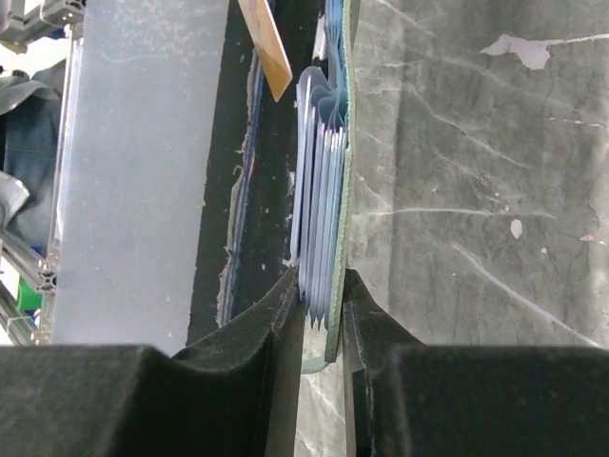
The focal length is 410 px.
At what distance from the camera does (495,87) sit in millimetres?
191

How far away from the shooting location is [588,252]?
16.1 centimetres

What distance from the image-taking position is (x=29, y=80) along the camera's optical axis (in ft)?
3.21

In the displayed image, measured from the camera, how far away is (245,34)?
0.33 m

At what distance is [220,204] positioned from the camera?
343mm

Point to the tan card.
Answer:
[268,43]

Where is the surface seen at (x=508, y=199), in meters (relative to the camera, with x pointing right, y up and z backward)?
(0.095, 0.014, -0.185)

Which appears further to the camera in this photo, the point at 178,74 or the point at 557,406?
the point at 178,74

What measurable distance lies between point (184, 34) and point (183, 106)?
71 millimetres

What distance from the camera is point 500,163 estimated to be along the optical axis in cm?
18.8

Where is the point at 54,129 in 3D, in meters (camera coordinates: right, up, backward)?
(-0.569, 0.226, -0.987)

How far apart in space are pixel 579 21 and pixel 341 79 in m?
0.13

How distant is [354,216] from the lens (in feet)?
0.82

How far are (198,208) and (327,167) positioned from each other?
0.28 meters

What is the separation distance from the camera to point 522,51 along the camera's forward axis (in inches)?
7.18

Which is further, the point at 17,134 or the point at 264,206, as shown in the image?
the point at 17,134

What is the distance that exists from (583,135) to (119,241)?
18.26 inches

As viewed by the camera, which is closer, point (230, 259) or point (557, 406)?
point (557, 406)
